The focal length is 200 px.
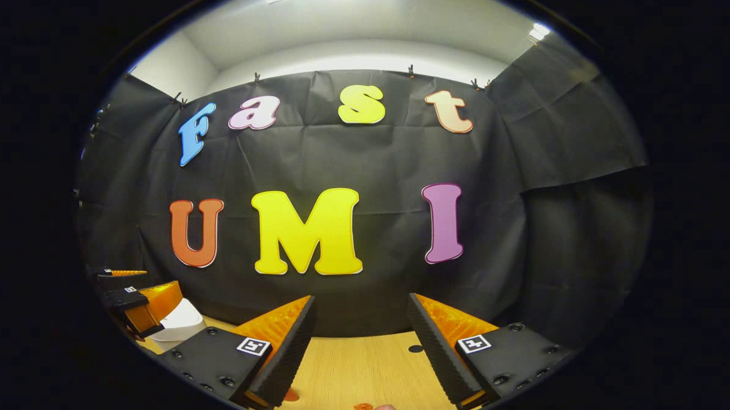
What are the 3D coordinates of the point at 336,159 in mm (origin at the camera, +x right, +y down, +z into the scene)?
(-91, -168, 611)

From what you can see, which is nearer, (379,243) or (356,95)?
(379,243)

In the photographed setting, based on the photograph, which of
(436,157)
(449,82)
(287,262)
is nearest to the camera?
(287,262)

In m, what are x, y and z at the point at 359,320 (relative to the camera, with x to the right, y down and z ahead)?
(-0.018, 0.447, 0.556)

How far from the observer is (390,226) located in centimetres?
57.2

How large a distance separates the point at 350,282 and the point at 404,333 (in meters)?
0.37

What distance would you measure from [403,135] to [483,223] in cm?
46.9

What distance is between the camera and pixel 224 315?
1.548 ft

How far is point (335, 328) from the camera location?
55.1cm

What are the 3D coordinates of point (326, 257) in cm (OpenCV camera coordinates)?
(-11.1, 17.4, 54.5)

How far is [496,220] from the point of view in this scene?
0.61 m

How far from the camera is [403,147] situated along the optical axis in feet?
2.12

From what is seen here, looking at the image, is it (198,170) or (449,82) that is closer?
(198,170)

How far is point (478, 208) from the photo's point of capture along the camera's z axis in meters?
0.62

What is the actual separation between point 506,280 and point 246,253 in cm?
96.9

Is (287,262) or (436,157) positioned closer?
(287,262)

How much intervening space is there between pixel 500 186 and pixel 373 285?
25.45 inches

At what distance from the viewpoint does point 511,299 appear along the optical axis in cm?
54.9

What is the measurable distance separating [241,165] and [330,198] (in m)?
0.36

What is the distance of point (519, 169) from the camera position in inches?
25.53

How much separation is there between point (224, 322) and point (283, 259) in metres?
0.49

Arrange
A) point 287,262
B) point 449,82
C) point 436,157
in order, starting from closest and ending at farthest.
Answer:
point 287,262, point 436,157, point 449,82

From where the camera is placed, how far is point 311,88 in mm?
658
